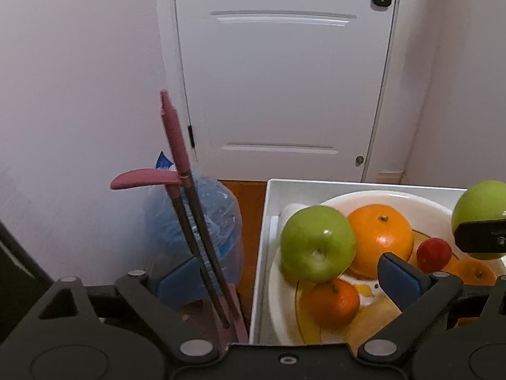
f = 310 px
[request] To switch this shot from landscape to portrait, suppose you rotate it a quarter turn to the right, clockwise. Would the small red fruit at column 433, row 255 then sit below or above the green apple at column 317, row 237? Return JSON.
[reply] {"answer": "below"}
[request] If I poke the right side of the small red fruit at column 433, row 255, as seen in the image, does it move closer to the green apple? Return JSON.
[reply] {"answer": "yes"}
